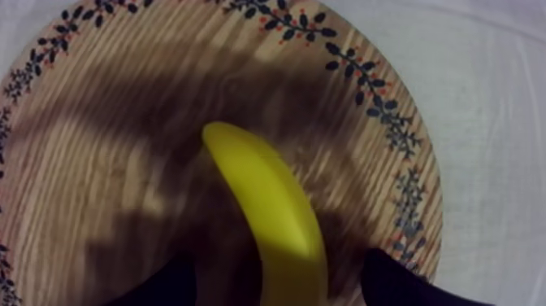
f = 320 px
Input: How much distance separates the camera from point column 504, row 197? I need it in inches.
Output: 9.0 inches
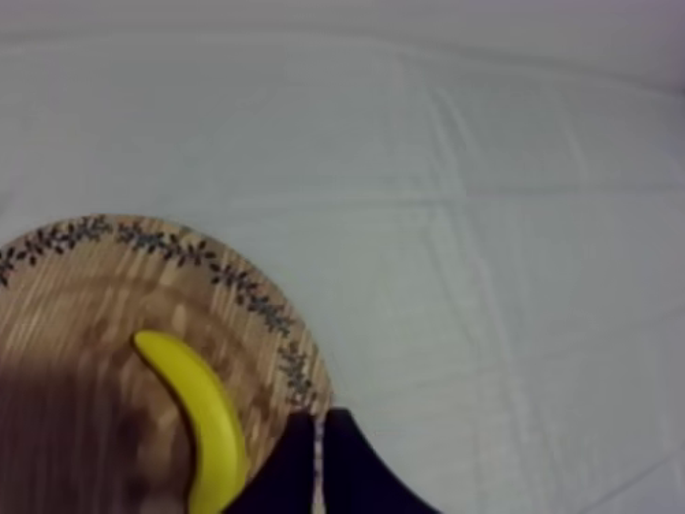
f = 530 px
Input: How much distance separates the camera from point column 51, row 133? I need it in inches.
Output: 17.0 inches
